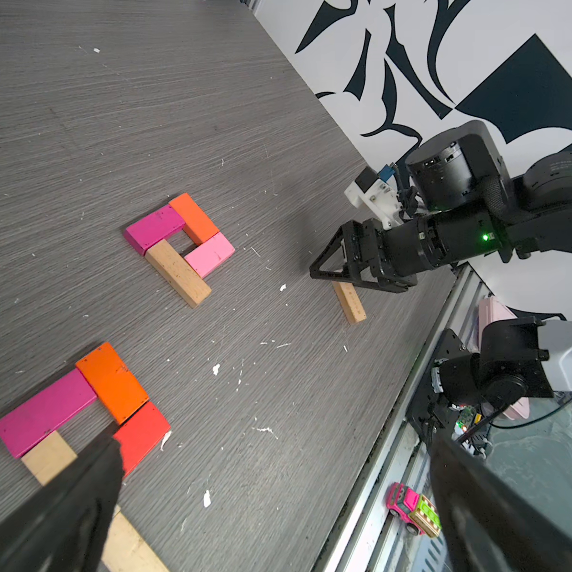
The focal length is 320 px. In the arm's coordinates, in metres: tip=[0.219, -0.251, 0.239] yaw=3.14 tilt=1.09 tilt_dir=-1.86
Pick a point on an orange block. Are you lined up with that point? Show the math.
Orange block: at (114, 383)
Spot straight below the gripper: (139, 476)
Gap right in the picture ≈ -0.036 m
Gap up in the picture ≈ 0.062 m
Picture right, in the arm's axes = (cos(yaw), sin(yaw)) = (cos(3.14), sin(3.14)) = (-1.000, 0.002)
Picture up, in the arm's axes = (-sin(yaw), cos(yaw)) = (-0.002, -1.000)
Move = gap right · picture right + gap up · picture up = -0.036 · (-1.000, 0.002) + 0.062 · (-0.002, -1.000) = (0.036, -0.062) m
Goal = tip + move = (0.219, -0.251) + (0.036, -0.062) = (0.255, -0.313) m
Distance to move = √(0.036² + (-0.062)²) = 0.072 m
Lined up (within 0.02 m)? 0.072 ≥ 0.02, so no
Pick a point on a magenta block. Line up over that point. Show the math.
Magenta block: at (63, 399)
Spot straight below the gripper: (139, 476)
Gap right in the picture ≈ -0.069 m
Gap up in the picture ≈ 0.047 m
Picture right, in the arm's axes = (cos(yaw), sin(yaw)) = (cos(3.14), sin(3.14)) = (-1.000, 0.002)
Picture up, in the arm's axes = (-sin(yaw), cos(yaw)) = (-0.002, -1.000)
Move = gap right · picture right + gap up · picture up = -0.069 · (-1.000, 0.002) + 0.047 · (-0.002, -1.000) = (0.069, -0.047) m
Goal = tip + move = (0.219, -0.251) + (0.069, -0.047) = (0.288, -0.298) m
Distance to move = √(0.069² + (-0.047)²) = 0.083 m
Already lined up (within 0.02 m)? 0.083 ≥ 0.02, so no
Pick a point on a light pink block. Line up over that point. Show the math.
Light pink block: at (216, 249)
Spot straight below the gripper: (139, 476)
Gap right in the picture ≈ 0.041 m
Gap up in the picture ≈ 0.216 m
Picture right, in the arm's axes = (cos(yaw), sin(yaw)) = (cos(3.14), sin(3.14)) = (-1.000, 0.002)
Picture up, in the arm's axes = (-sin(yaw), cos(yaw)) = (-0.002, -1.000)
Move = gap right · picture right + gap up · picture up = 0.041 · (-1.000, 0.002) + 0.216 · (-0.002, -1.000) = (-0.041, -0.216) m
Goal = tip + move = (0.219, -0.251) + (-0.041, -0.216) = (0.178, -0.467) m
Distance to move = √((-0.041)² + (-0.216)²) = 0.220 m
Already lined up (within 0.02 m)? 0.220 ≥ 0.02, so no
